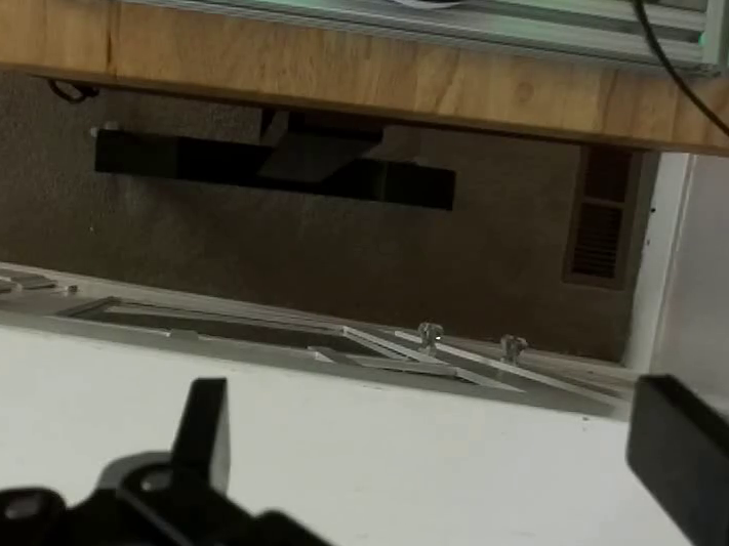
Query: Straight-line distance, the surface at x=462, y=75 to the surface at x=69, y=225 (mm)?
Result: 823
Query: Is the surface at x=291, y=264 more remote from the camera than the surface at x=429, y=393?
Result: yes
Query: Quick check: how far is the surface at x=177, y=393 from the surface at x=291, y=264 (mm)?
Result: 871
Query: Tell me how far into the scene the surface at x=177, y=393 sits, measured from the camera. Use mm.
Result: 312
